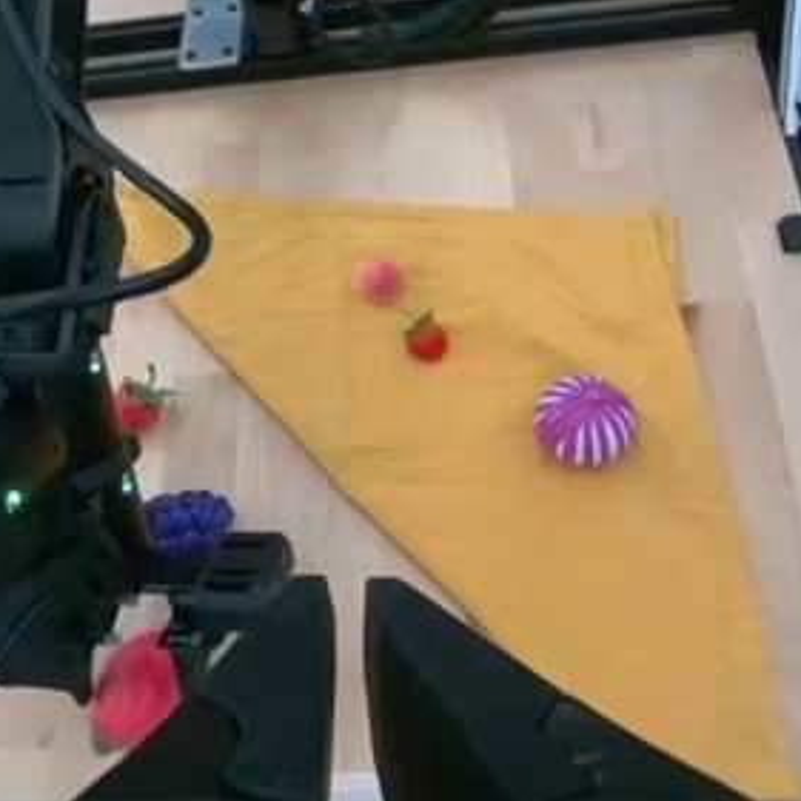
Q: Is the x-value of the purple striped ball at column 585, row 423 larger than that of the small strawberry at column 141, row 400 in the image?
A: yes
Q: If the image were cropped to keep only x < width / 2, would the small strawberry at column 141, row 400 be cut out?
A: no
